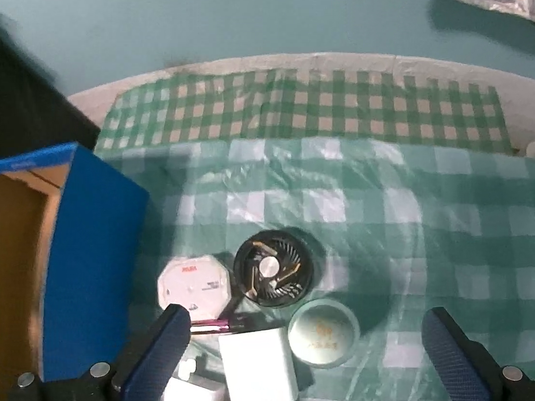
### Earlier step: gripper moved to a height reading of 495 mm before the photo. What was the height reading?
495 mm

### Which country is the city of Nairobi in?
Nairobi is in Kenya.

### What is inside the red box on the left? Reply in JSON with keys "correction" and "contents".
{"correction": "the box on the left is blue outside, not red", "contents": "none visible"}

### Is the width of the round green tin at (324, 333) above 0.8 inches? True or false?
True

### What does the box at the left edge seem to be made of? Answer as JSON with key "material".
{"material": "cardboard"}

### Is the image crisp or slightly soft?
Slightly soft

